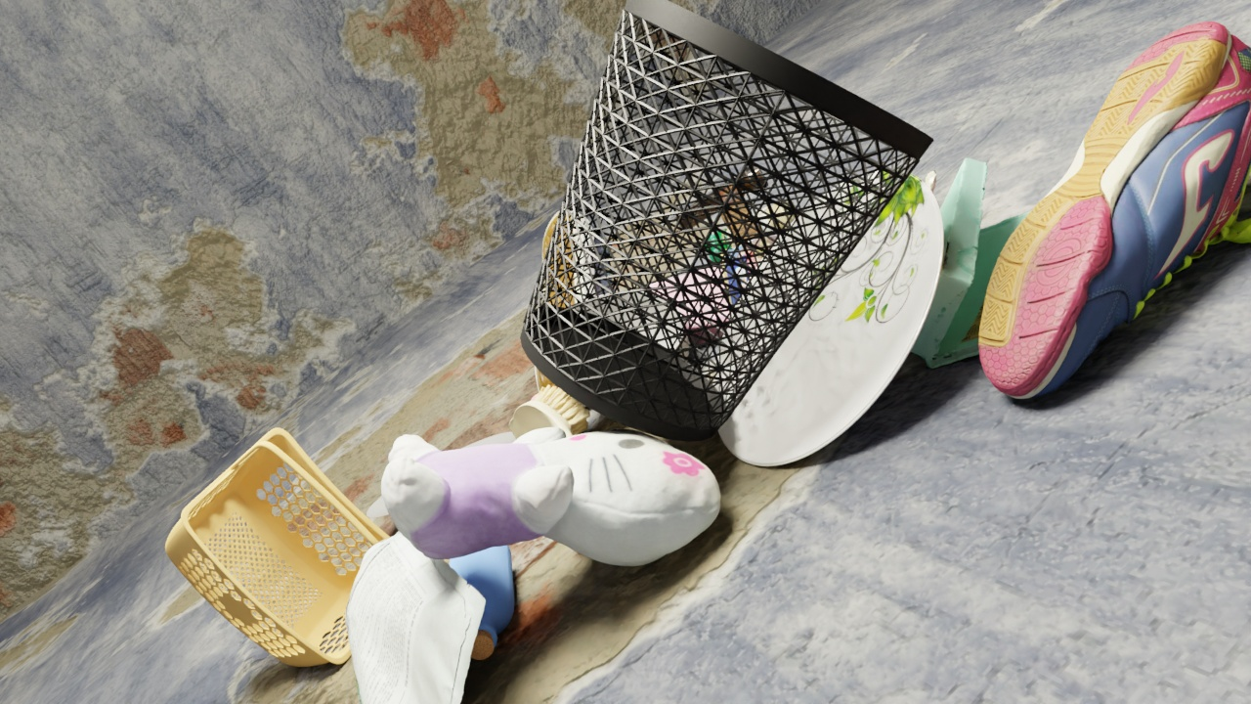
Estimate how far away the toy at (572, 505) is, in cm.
58.3
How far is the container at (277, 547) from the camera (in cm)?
77.5
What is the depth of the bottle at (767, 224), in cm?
103.1
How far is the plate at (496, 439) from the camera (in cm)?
93.5
